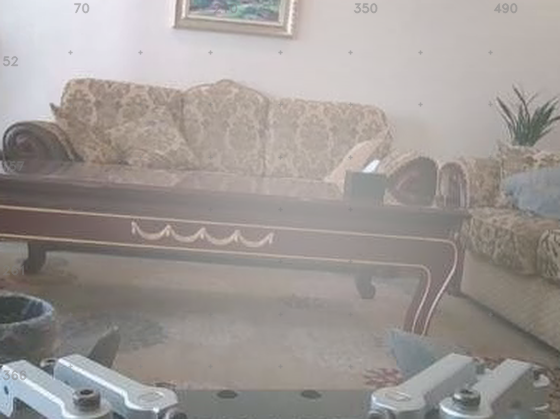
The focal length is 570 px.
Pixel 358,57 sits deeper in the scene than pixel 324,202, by 2.1 meters.
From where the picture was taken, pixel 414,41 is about 3.9 meters away.
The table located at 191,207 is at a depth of 1.8 meters.
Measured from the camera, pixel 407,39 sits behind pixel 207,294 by 1.5 meters.
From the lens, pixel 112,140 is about 3.2 meters away.
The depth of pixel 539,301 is 2.2 meters.
